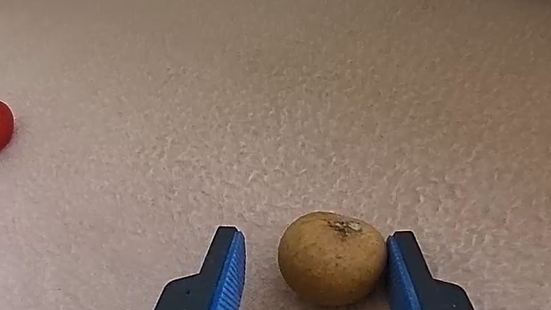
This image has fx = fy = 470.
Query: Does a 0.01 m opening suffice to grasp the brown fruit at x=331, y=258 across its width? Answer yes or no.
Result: no
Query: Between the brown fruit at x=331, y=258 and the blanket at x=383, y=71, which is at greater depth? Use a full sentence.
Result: Seen from the camera, of the brown fruit at x=331, y=258 and the blanket at x=383, y=71 the further one is the blanket.
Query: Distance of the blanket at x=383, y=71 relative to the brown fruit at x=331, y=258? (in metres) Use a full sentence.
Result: From the brown fruit at x=331, y=258 to the blanket at x=383, y=71 it is 0.08 m.
